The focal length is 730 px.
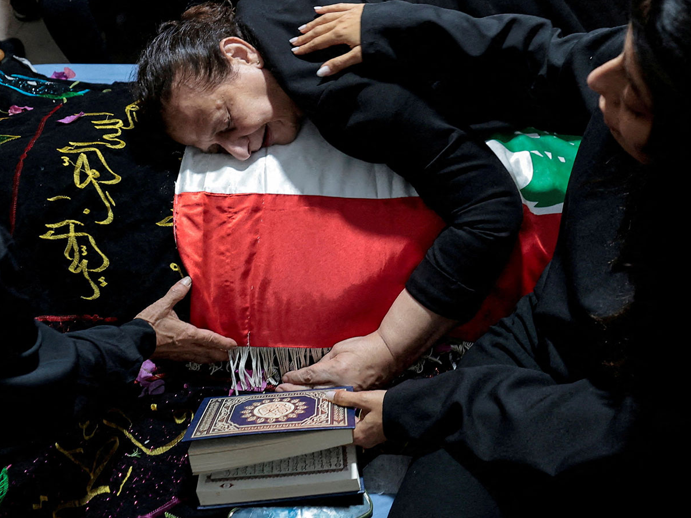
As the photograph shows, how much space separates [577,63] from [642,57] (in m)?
0.44

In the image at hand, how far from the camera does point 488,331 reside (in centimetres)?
152

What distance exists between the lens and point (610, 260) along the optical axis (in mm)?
1249

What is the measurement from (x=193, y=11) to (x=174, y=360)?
78 centimetres

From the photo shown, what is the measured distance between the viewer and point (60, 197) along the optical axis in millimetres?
1416

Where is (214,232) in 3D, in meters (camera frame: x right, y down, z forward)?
(-0.26, -0.05, 1.45)

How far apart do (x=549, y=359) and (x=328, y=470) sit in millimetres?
457

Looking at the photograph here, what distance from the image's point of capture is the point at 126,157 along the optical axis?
149 centimetres

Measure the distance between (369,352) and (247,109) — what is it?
54 cm

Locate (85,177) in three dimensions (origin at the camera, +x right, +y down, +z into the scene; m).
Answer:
(-0.52, -0.16, 1.44)

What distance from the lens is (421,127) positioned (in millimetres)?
1370

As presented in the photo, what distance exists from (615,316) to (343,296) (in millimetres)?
522

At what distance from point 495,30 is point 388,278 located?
519mm

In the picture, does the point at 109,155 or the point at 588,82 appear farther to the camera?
the point at 109,155

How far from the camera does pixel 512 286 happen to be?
1.55 metres

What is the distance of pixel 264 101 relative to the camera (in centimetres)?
146

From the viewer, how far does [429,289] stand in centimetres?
142

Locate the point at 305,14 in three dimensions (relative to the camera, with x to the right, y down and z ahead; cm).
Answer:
(-8, -49, 147)

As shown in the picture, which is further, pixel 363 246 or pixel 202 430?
pixel 363 246

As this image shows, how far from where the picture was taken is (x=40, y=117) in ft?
5.26
